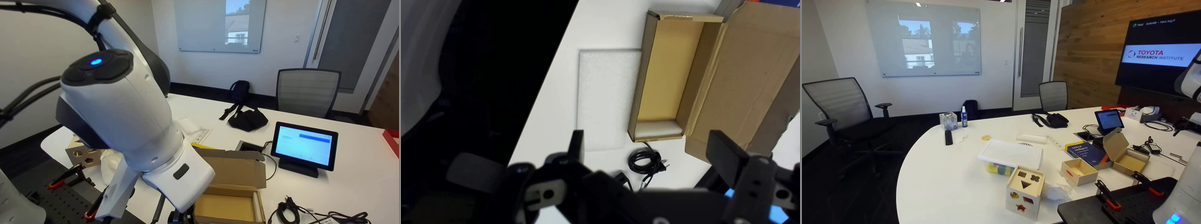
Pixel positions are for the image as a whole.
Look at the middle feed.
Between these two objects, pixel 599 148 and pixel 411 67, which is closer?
pixel 411 67

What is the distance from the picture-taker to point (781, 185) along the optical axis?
112 mm

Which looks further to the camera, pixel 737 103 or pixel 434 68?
pixel 434 68

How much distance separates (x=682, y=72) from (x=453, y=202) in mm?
1084

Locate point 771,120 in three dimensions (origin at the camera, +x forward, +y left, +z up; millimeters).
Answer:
(404, -300, -13)

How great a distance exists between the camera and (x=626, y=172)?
0.61 m

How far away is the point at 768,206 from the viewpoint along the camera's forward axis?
79 millimetres

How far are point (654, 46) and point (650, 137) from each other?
0.642 feet

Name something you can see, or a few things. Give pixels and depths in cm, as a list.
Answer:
- brown box (669, 71): 47.1 cm
- counter (550, 99): 44.5 cm
- foam (605, 96): 46.4 cm
- white strip (658, 129): 51.9 cm

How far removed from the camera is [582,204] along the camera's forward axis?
96mm

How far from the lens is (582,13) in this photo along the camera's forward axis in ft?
1.24

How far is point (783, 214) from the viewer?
0.58m

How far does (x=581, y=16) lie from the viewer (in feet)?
1.25

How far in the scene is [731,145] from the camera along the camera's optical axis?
0.13 meters

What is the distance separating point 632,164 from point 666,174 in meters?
0.14

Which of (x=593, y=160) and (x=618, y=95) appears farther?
(x=593, y=160)

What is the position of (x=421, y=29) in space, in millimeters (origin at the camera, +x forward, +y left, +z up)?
(358, 283, 132)

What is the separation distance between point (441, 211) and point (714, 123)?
1105 millimetres
